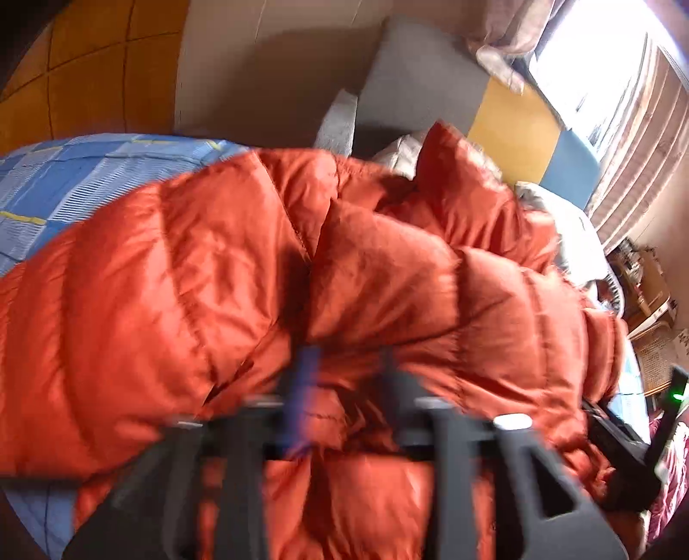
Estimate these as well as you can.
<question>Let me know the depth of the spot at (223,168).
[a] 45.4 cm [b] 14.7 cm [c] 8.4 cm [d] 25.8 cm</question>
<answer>b</answer>
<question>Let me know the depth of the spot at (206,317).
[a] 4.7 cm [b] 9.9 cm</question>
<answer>b</answer>
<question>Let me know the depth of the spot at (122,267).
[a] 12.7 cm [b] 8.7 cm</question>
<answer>b</answer>
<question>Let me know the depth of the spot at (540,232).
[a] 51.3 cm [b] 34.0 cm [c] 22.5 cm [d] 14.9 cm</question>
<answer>c</answer>
